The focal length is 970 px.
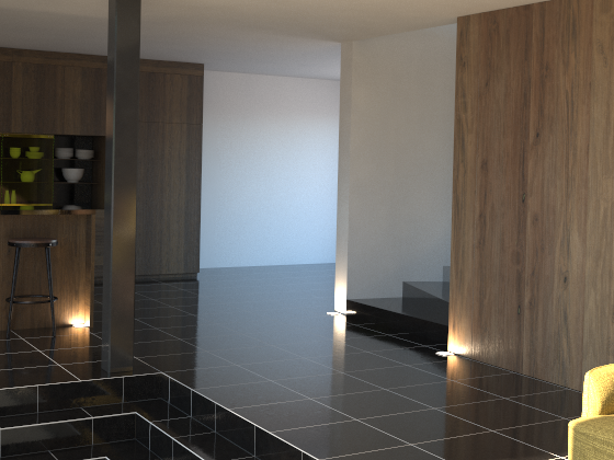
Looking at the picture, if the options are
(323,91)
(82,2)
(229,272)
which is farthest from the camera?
(323,91)

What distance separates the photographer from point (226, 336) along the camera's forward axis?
27.5 feet

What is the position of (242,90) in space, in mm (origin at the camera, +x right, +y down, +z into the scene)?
(-885, -1943, 13544)

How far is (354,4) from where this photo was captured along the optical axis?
722 centimetres

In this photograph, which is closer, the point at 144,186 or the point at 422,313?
the point at 422,313

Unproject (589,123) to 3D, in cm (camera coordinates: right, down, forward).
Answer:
(189, -71, 636)

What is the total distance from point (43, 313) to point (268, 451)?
3.86 meters

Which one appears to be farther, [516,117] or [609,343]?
[516,117]

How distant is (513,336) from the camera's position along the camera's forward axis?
710cm

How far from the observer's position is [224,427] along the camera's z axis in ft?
19.8

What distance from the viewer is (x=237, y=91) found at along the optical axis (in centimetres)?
1351

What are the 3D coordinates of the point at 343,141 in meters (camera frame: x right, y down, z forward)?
(0.37, -0.88, 9.62)

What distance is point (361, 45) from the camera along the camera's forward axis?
31.1 feet

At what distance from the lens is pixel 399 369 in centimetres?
715

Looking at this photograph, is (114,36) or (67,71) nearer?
(114,36)

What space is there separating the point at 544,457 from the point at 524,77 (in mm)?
2984

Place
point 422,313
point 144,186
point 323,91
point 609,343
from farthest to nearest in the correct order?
1. point 323,91
2. point 144,186
3. point 422,313
4. point 609,343

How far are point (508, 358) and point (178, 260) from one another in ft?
19.9

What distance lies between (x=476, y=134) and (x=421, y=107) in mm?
2329

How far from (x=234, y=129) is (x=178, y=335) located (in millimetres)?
5597

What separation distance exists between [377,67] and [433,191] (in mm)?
1371

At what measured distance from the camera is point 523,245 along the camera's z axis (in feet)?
22.9

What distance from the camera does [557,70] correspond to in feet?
21.7
